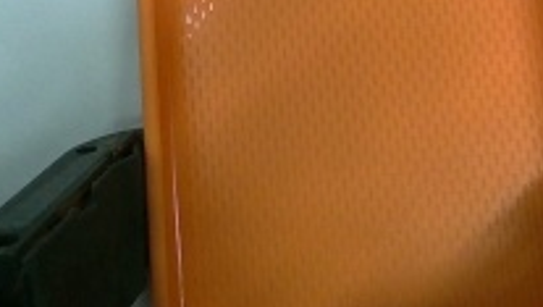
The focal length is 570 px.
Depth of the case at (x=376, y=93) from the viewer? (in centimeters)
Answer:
Around 9.1 centimeters.
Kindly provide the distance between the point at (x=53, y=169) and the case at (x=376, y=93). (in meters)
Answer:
approx 0.049 meters
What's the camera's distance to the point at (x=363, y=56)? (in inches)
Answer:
About 3.6 inches.
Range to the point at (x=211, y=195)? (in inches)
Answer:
About 3.6 inches.
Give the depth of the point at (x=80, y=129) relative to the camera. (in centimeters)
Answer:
10.7 centimeters.
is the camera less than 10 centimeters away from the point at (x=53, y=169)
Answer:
Yes
